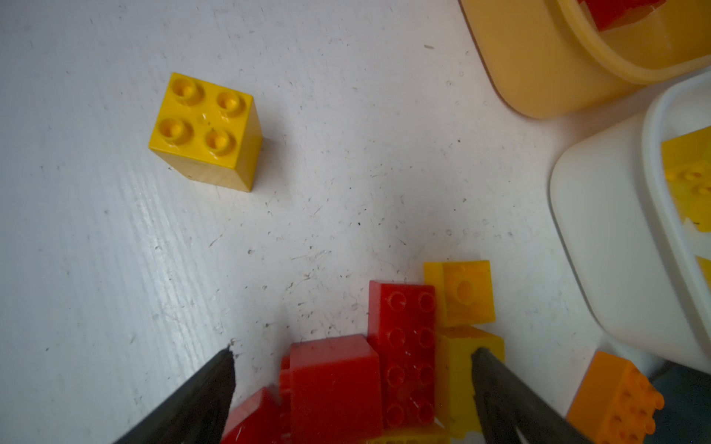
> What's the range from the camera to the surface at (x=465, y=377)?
120 millimetres.
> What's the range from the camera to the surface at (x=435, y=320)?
134 millimetres.
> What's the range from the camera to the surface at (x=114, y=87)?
127 millimetres.
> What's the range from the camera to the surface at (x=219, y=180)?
120 millimetres.
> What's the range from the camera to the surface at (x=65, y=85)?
122 millimetres.
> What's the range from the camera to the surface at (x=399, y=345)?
121 millimetres.
